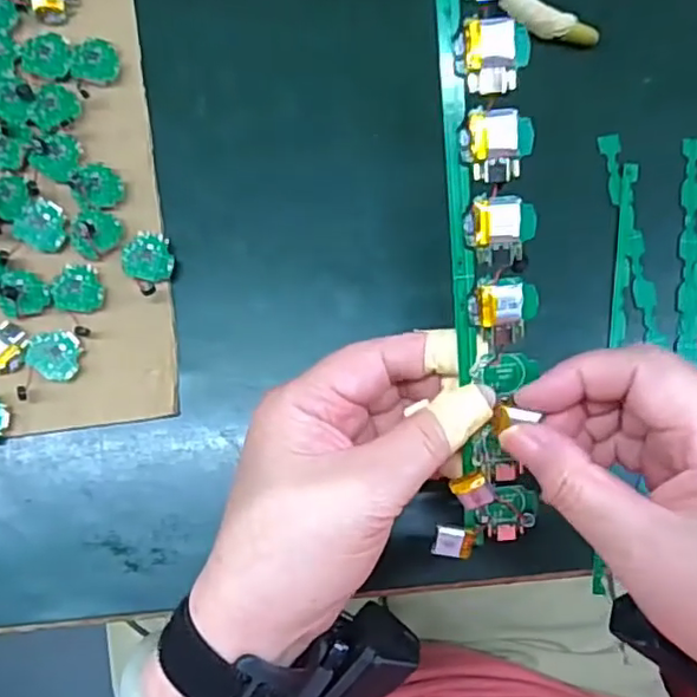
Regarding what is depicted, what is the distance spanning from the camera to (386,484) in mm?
231

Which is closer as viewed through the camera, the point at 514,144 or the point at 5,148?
the point at 514,144

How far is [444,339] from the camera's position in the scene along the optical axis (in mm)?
259

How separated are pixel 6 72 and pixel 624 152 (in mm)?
317

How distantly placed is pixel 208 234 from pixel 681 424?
247mm

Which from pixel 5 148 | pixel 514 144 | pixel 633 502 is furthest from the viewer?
pixel 5 148

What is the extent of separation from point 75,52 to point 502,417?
11.21 inches

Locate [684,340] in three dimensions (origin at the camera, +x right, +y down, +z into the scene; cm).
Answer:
(17.7, -0.1, 34.7)

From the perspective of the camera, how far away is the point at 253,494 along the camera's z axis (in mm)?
235

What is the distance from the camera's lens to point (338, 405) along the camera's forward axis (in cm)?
24.9

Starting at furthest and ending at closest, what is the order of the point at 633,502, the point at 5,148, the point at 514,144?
the point at 5,148 → the point at 514,144 → the point at 633,502

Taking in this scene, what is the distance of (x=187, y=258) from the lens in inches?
14.11

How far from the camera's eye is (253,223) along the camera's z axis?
364mm

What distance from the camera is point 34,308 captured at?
0.35 m

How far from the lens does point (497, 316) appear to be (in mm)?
246

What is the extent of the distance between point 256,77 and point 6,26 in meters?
0.12

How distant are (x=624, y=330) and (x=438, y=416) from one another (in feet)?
0.50

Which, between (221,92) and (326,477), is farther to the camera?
(221,92)

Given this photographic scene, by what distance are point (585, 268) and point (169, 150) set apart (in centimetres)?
22.3

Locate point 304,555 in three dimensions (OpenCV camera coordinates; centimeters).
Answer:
(-1.4, 7.2, 22.3)

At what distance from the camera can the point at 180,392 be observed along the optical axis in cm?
34.6

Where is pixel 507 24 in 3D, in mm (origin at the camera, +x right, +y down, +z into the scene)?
(53, -103, 236)

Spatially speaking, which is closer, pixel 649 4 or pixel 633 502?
pixel 633 502
